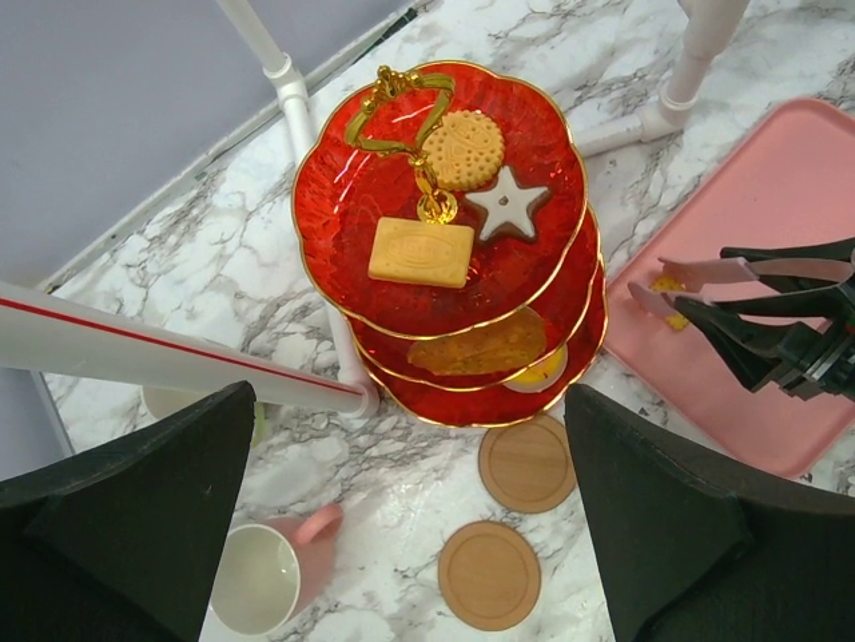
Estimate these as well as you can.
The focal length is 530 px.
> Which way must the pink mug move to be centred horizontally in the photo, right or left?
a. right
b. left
a.
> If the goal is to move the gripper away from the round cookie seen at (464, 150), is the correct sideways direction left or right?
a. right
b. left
b.
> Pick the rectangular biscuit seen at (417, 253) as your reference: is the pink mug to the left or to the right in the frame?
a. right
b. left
b.
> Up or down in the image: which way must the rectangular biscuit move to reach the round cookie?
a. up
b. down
a.
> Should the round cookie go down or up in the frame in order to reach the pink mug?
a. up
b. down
b.
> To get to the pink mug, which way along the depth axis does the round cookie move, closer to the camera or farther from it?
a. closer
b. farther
b.
